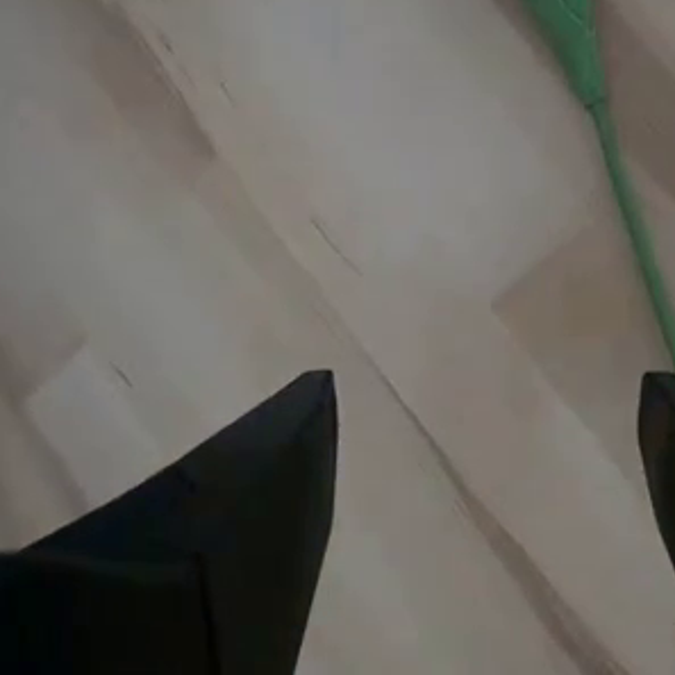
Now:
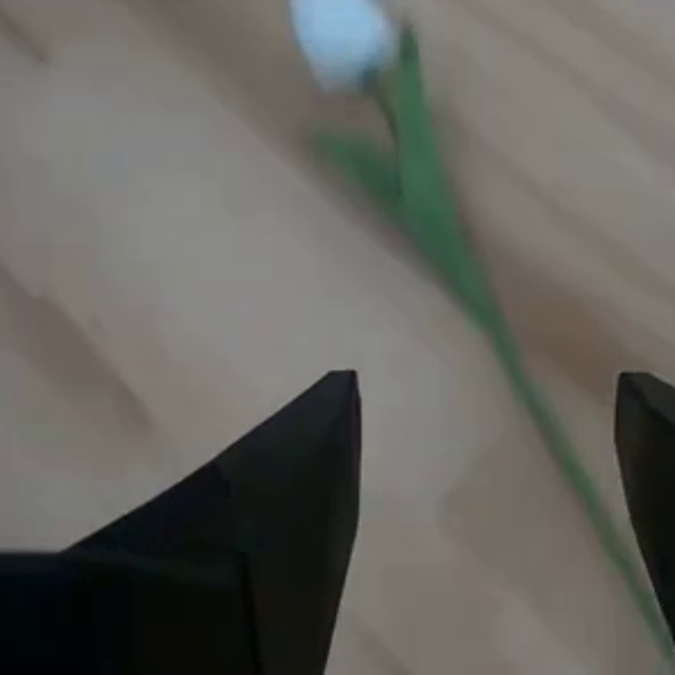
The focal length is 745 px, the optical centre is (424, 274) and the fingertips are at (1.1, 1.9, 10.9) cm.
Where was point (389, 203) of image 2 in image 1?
out of view
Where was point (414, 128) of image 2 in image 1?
out of view
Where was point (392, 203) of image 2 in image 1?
out of view
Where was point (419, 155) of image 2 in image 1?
out of view
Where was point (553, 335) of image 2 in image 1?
[663, 139]
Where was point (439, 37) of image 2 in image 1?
out of view
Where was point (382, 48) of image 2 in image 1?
out of view
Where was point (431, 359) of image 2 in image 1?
[523, 142]
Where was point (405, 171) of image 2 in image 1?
out of view
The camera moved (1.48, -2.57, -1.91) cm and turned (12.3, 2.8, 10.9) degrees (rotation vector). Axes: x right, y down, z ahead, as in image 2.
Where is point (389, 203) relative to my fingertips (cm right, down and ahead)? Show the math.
In image 1: out of view, so can't triangulate
Estimated depth: about 28.0 cm
Right of the camera = (x - centre x) * depth / focal length = (389 - 424) * 28.0 / 745 = -1.3 cm
Down from the camera = (y - centre y) * depth / focal length = (203 - 274) * 28.0 / 745 = -2.7 cm
From the fingertips = (right, down, depth) - fingertips = (-1.3, -2.7, 28.0) - (1.1, 1.9, 10.9) = (-2.4, -4.6, 17.1) cm
Between the fingers? no
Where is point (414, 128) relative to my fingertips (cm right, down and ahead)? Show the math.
In image 1: out of view, so can't triangulate
Estimated depth: about 27.5 cm
Right of the camera = (x - centre x) * depth / focal length = (414 - 424) * 27.5 / 745 = -0.4 cm
Down from the camera = (y - centre y) * depth / focal length = (128 - 274) * 27.5 / 745 = -5.4 cm
From the fingertips = (right, down, depth) - fingertips = (-0.4, -5.4, 27.5) - (1.1, 1.9, 10.9) = (-1.5, -7.3, 16.6) cm
Between the fingers? no
